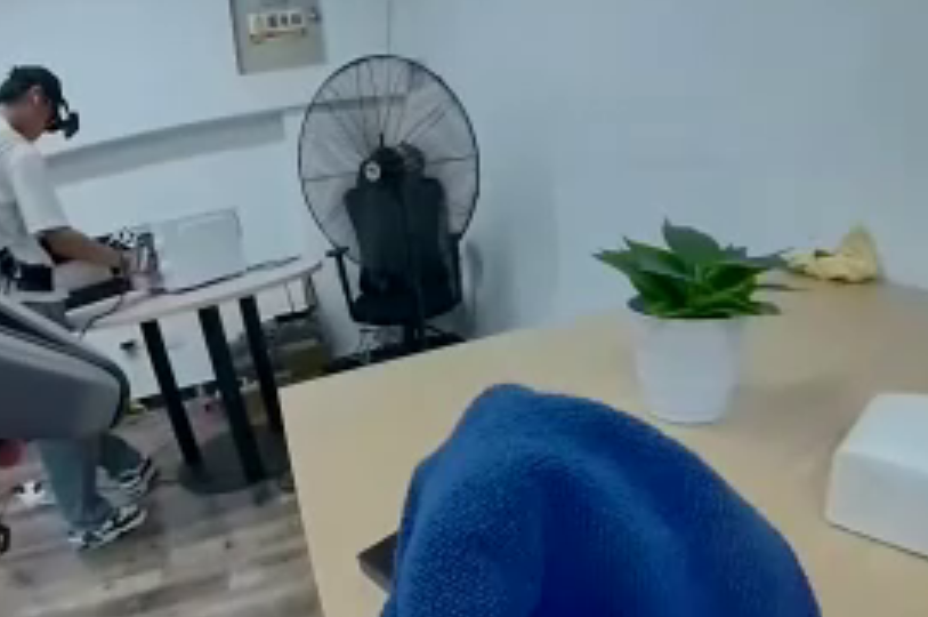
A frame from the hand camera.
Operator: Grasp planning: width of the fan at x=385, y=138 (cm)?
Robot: Around 70cm across.
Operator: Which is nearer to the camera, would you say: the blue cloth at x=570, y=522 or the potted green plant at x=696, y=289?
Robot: The blue cloth is the nearer one.
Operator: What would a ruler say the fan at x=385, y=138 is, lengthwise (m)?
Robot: Probably 1.14m.
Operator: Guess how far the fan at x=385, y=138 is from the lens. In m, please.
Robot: 1.94m, roughly.
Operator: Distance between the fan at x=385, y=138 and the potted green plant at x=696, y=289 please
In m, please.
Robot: Just about 1.88m.
